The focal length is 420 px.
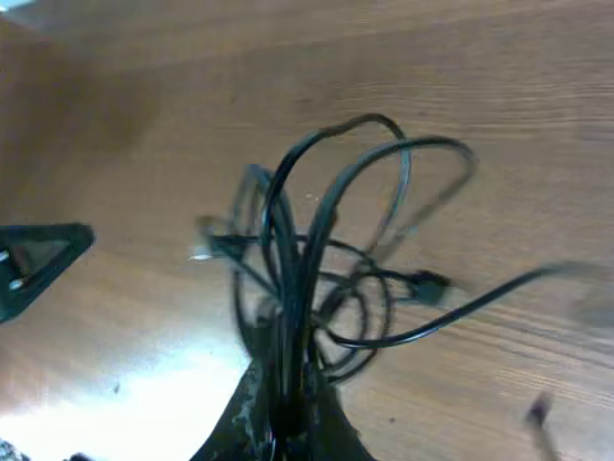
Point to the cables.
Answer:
(326, 243)

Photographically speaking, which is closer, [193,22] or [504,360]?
[504,360]

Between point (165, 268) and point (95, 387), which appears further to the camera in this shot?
point (95, 387)

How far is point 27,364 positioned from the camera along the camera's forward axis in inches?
27.88

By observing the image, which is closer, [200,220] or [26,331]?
[200,220]

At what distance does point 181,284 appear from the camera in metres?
0.52

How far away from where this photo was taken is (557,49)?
0.33 meters

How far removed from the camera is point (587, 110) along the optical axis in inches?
12.47

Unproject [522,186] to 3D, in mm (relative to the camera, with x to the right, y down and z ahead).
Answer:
(173, -35, 337)

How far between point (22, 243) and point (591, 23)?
0.45 meters

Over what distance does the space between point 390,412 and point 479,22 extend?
35.4cm

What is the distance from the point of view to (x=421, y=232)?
1.235 ft

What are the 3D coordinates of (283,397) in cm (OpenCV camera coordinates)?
(-0.4, 3.0, 7.6)

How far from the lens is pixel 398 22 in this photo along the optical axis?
0.39m

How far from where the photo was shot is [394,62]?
39.1 cm

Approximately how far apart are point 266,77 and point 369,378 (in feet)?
1.10

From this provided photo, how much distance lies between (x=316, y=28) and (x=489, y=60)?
0.585 feet

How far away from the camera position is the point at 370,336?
0.40 m
